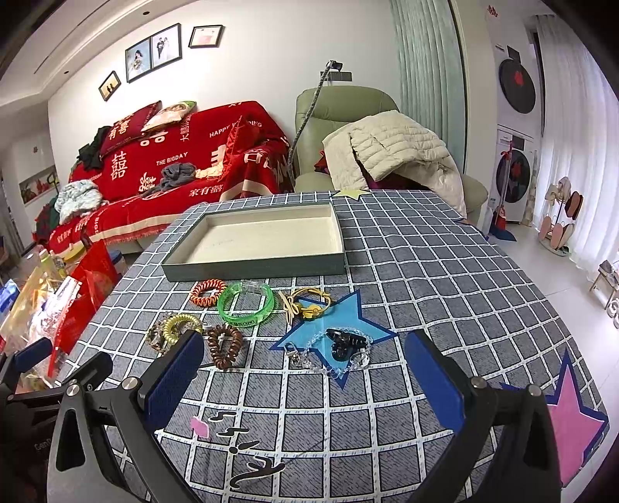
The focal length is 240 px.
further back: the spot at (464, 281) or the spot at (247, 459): the spot at (464, 281)
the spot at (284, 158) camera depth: 1.51 metres
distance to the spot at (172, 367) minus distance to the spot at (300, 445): -0.08 metres
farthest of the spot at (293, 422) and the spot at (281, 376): the spot at (281, 376)
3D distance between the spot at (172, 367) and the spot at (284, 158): 1.62 metres
